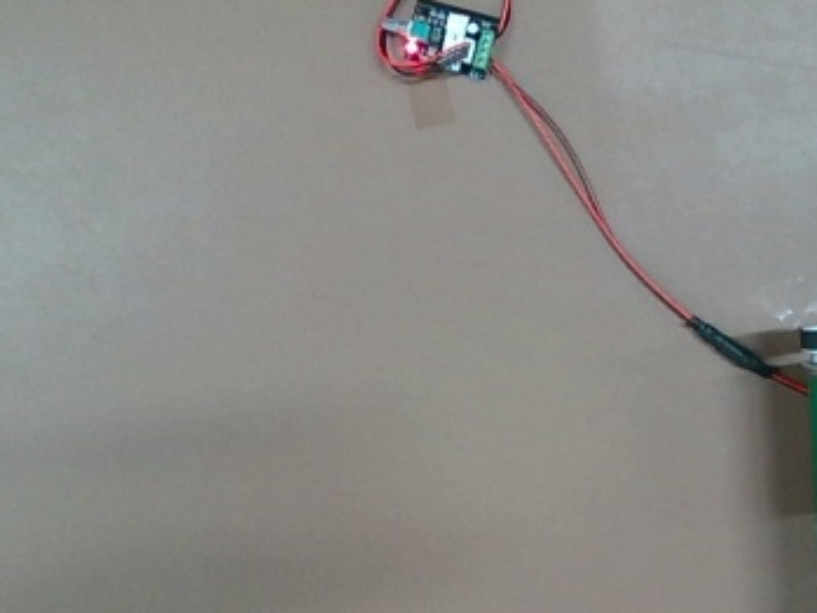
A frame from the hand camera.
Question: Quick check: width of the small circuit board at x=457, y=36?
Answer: 3.5 cm

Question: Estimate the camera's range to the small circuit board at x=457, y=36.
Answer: 51.6 cm

